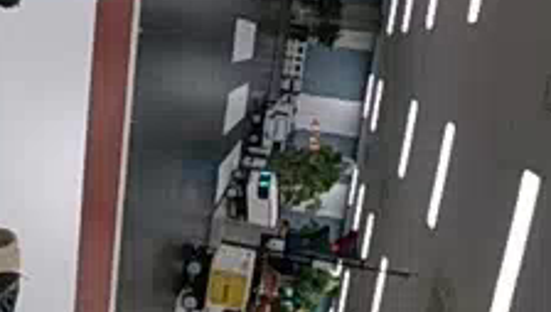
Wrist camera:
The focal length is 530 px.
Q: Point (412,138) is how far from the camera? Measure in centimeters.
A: roughly 830.6 cm
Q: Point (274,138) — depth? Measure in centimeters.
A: roughly 968.2 cm
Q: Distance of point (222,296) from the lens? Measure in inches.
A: roughly 213.1 in
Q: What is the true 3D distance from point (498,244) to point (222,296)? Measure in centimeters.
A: roughly 260.5 cm
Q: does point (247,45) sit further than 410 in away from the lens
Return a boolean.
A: false
